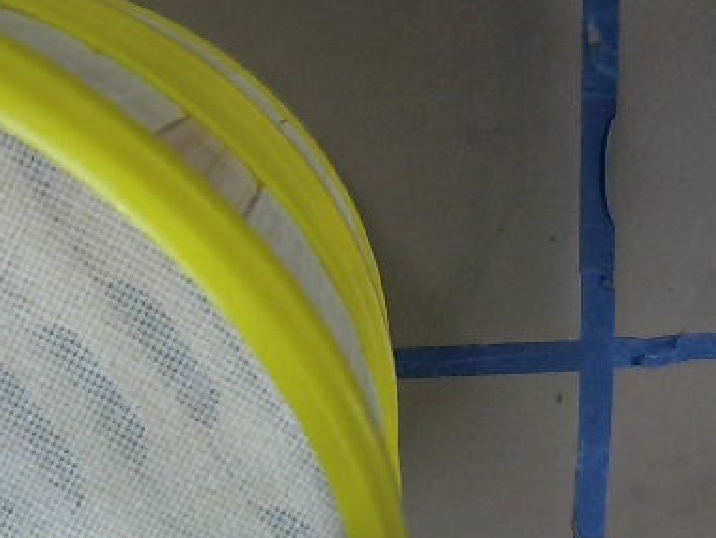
The point at [500, 516] lies at roughly 28 centimetres from the camera.
Of the point at [480, 151] and the point at [232, 499], the one nearer the lens is the point at [232, 499].
Relative to the camera, the point at [713, 360] sits at a depth of 27 centimetres.
The z-distance from the camera to the point at [397, 196] is 25 centimetres.
The depth of the point at [579, 6] is 24 centimetres.
